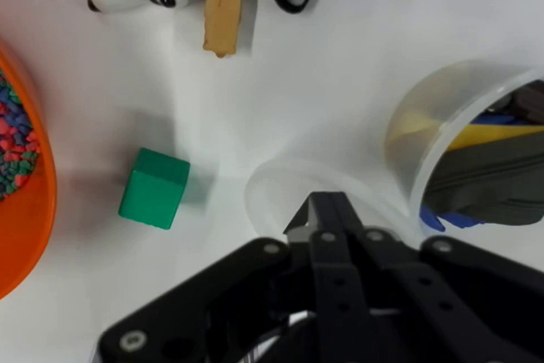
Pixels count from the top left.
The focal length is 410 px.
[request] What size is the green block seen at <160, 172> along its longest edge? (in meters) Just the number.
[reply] 0.039
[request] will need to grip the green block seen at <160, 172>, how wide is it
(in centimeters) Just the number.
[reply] 2.8
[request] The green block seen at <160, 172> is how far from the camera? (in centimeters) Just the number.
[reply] 21.5
